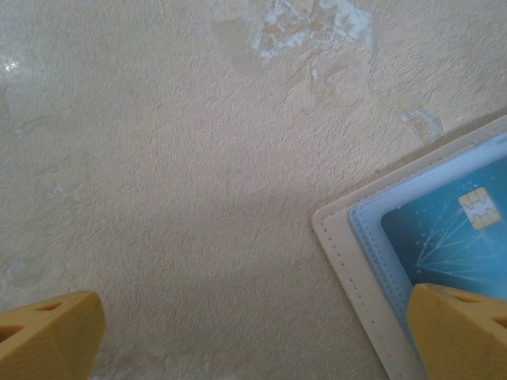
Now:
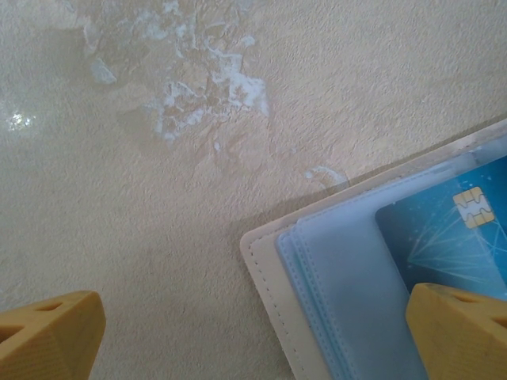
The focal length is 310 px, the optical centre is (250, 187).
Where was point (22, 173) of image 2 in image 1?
[99, 68]
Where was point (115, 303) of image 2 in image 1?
[183, 219]
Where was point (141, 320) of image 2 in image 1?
[208, 240]
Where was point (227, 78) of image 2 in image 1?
[335, 5]
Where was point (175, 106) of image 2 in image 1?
[276, 24]
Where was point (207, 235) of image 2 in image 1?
[292, 162]
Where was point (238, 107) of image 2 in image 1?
[342, 37]
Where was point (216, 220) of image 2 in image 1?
[303, 148]
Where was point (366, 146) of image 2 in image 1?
[466, 98]
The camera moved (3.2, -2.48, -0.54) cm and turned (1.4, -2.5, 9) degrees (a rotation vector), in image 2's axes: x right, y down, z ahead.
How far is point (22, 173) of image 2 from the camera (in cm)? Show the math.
Match in image 1: (99, 68)
Lens distortion: small
Without the rotation = (99, 68) rotated by (-1.4, 2.5, -9) degrees = (101, 102)
Parallax in x = 101 − 22 = 79 px
Pixels from centre = 101 − 250 = -149 px
Depth = (focal length × move right − pixels from centre × move ahead) ÷ parallax = (310 × 3.2 − (-149) × (-0.54)) ÷ 79 = (992 − 80.46) ÷ 79 = 911.54 ÷ 79 = 11.5 cm
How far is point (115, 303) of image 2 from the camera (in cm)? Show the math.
Match in image 1: (183, 219)
Lens distortion: small
Without the rotation = (183, 219) rotated by (-1.4, 2.5, -9) degrees = (203, 235)
Parallax in x = 203 − 115 = 88 px
Pixels from centre = 203 − 250 = -47 px
Depth = (focal length × move right − pixels from centre × move ahead) ÷ parallax = (310 × 3.2 − (-47) × (-0.54)) ÷ 88 = (992 − 25.38) ÷ 88 = 966.62 ÷ 88 = 11.0 cm
